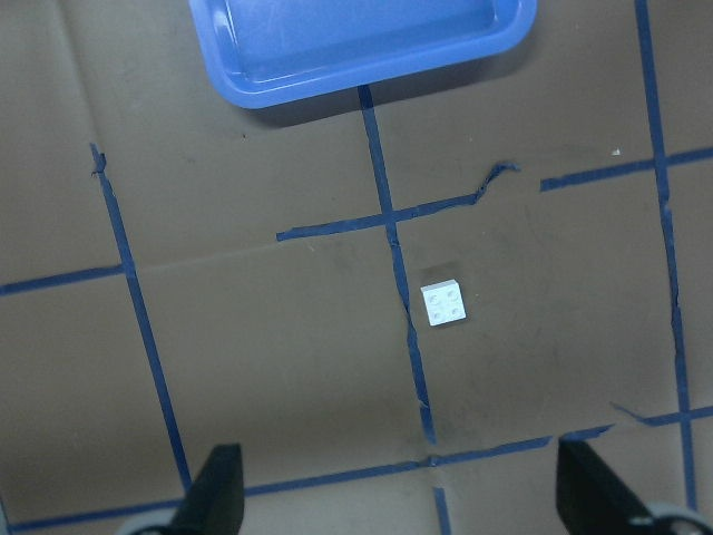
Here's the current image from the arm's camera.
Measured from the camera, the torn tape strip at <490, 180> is 45.3 centimetres away.
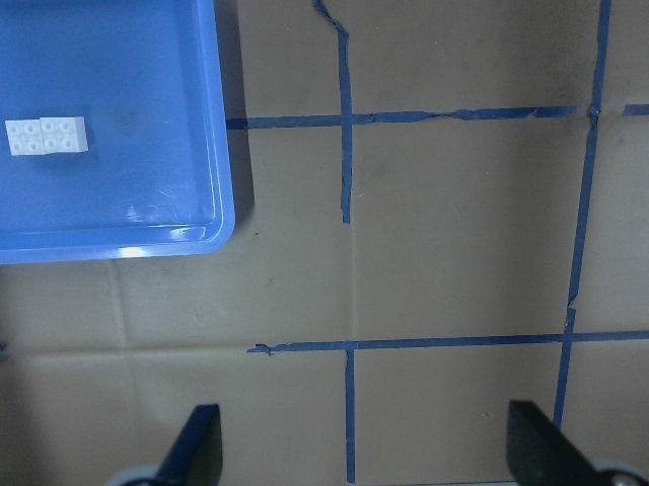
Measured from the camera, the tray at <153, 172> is 46.4 centimetres away.
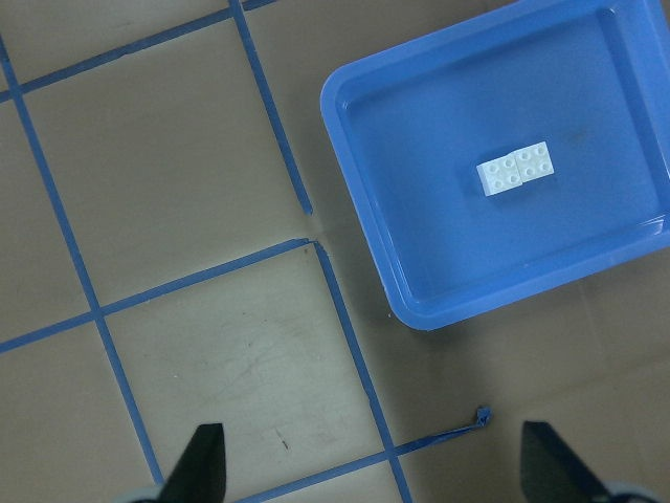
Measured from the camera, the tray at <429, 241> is 49.6 centimetres away.
